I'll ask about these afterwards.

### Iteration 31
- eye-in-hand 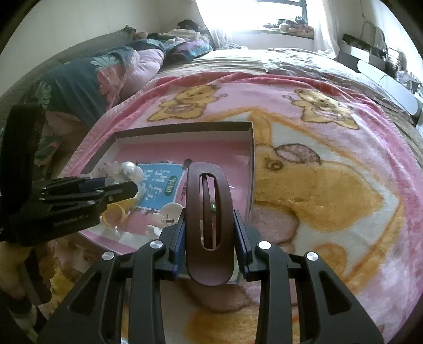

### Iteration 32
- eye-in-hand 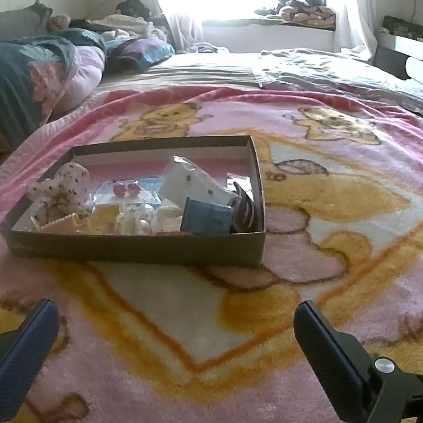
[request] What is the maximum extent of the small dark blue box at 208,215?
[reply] 4.5 cm.
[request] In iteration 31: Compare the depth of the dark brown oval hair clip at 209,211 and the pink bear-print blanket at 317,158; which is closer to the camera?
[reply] The dark brown oval hair clip.
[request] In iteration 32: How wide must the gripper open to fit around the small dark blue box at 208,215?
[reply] 2.8 cm.
